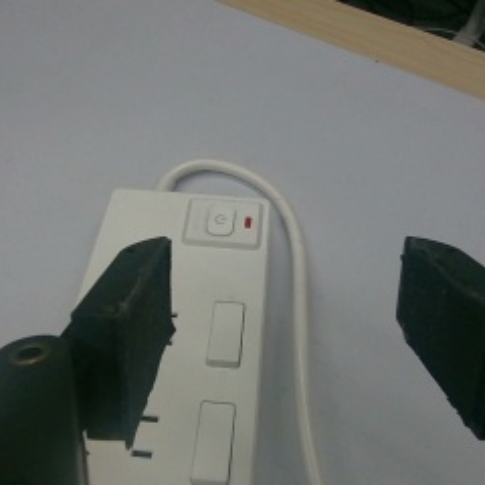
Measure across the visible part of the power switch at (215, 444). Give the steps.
Actual size ≈ 1.3 cm
Edges: (196, 442), (230, 446)
Size in pixels = √((230 - 196)² + (446 - 442)²) = 34 px
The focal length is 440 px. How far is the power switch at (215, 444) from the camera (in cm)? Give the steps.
Distance = focal length × actual size / size in pixels = 440 × 1.3 / 34 = 16.8 cm
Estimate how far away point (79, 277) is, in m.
0.233
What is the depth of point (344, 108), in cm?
30.8
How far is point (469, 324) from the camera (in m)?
0.074
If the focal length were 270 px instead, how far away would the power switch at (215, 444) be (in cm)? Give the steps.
Distance = focal length × actual size / size in pixels = 270 × 1.3 / 34 = 10.3 cm
